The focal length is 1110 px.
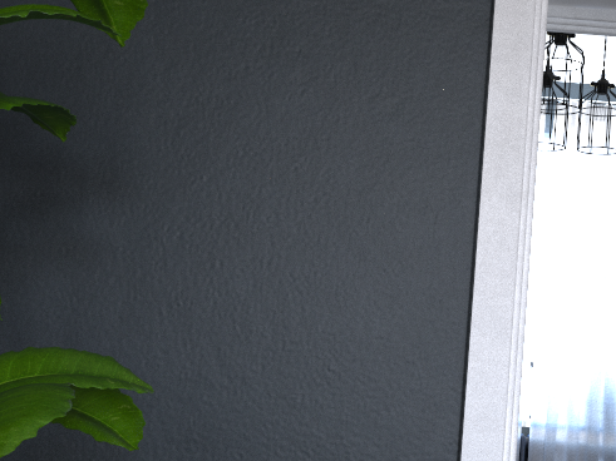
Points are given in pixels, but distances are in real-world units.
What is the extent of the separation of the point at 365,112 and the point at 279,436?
63 cm

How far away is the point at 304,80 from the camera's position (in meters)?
2.14

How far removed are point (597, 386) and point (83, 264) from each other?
4875mm

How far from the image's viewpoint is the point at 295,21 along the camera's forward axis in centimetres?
215

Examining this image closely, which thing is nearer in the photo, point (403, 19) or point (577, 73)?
point (403, 19)

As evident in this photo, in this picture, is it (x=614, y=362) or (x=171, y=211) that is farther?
(x=614, y=362)

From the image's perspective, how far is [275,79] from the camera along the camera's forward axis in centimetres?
214

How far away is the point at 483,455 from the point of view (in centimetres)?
201

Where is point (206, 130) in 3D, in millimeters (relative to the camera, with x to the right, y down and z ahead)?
(-192, -190, 2143)

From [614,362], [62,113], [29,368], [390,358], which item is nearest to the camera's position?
[29,368]

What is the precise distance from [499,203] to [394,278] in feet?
0.80

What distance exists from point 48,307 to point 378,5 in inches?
33.4

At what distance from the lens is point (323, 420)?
81.8 inches

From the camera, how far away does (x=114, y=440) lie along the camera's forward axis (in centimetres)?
128

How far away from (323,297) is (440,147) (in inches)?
14.3

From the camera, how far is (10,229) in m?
2.15

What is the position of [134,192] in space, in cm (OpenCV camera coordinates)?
(-33, -7, 214)

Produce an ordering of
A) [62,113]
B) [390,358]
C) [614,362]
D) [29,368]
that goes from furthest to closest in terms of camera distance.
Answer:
1. [614,362]
2. [390,358]
3. [62,113]
4. [29,368]

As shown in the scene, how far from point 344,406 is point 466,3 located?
80 centimetres

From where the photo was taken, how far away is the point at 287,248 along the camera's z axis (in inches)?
83.1

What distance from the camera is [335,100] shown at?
213cm

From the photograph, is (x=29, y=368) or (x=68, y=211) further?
(x=68, y=211)

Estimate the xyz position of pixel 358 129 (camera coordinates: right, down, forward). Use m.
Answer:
(0.10, -0.19, 2.12)
